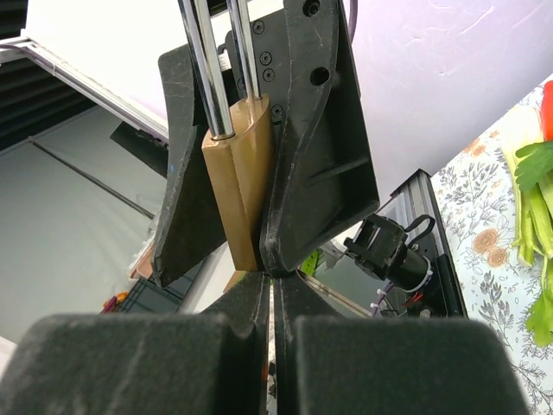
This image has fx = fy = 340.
**Question:** quick check: the spot at <36, 275> or the spot at <397, 117> closer to cam?
**Answer:** The spot at <397, 117>

**Question:** Work out how far the spot at <14, 235> is from the camera's viewpoint. Report lengths in millimetres.
**Answer:** 2443 mm

**Question:** Give me the direct distance from the spot at <397, 213> to the spot at <325, 392>. Report lengths in millimetres.
**Answer:** 770 mm

**Question:** How far into the scene is the spot at <397, 213>, counting from the camera (millimetres)?
**Answer:** 753 mm

**Question:** how far apart the spot at <14, 235> and the spot at <397, 117>
Report lengths in millimetres.
**Answer:** 2799 mm

**Question:** the depth at the spot at <325, 392> (millimetres)?
**Answer:** 30 mm

**Question:** How far away does the spot at <391, 95> sit from the point where this was shot (millimetres)?
**Answer:** 687 mm

**Question:** Tell me the distance from the viewpoint to the spot at <257, 128>. Report lengths in millimetres.
**Answer:** 114 mm

